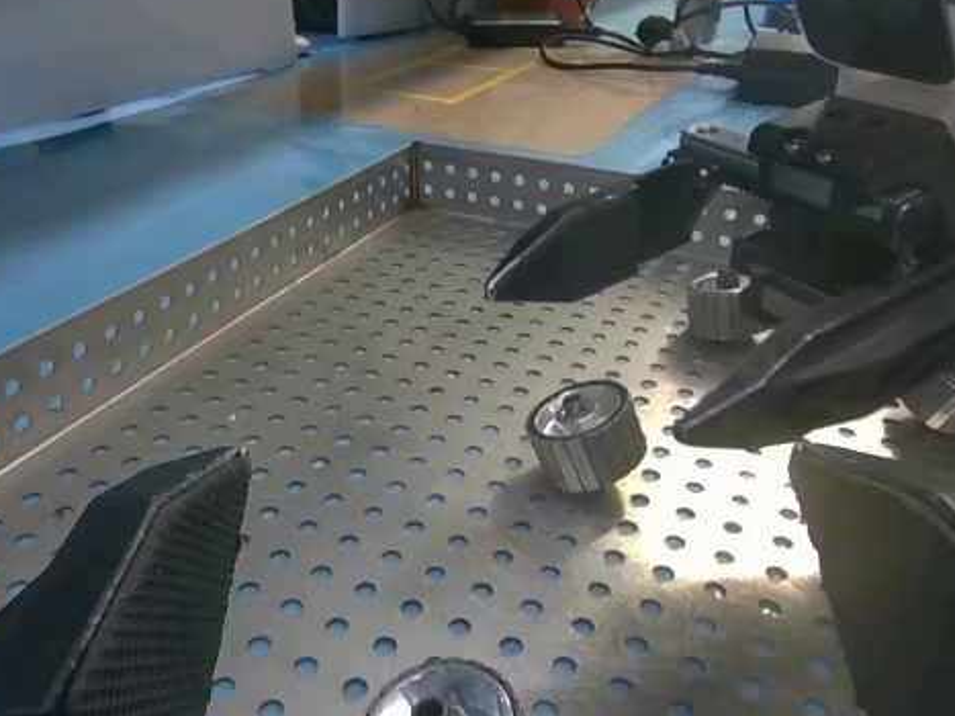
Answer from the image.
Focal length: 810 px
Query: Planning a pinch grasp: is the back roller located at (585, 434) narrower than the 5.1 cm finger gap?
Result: Yes
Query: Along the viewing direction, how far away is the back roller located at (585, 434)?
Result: 25.4 cm
